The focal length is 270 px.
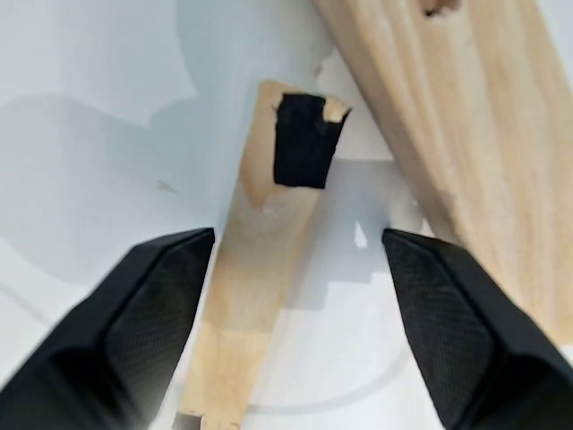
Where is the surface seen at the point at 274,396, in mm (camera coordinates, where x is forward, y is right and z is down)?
(125, -8, 78)

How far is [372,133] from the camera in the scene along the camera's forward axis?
0.09 meters

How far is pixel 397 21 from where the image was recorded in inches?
2.66

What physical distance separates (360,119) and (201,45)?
5.6 cm

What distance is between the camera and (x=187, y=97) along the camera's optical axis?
0.09m

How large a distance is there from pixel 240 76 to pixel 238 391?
12.0 centimetres

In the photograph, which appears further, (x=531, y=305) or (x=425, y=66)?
(x=531, y=305)

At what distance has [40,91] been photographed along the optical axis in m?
0.09

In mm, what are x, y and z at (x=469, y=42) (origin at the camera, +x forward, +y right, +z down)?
(71, 47, -49)

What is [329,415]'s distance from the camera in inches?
4.97

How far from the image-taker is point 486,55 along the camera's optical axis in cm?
7.2

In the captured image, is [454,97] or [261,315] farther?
[261,315]

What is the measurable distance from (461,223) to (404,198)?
21 millimetres

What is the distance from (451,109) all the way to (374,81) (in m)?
0.02

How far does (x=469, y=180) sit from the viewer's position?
81 mm

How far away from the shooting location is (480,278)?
61 millimetres

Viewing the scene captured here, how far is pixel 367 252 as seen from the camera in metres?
0.10

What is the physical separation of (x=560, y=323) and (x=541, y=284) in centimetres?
1.9

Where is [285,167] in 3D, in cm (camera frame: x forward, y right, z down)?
(8.4, -0.2, -1.9)

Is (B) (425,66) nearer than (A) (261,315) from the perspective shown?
Yes

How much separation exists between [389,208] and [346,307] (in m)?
0.04
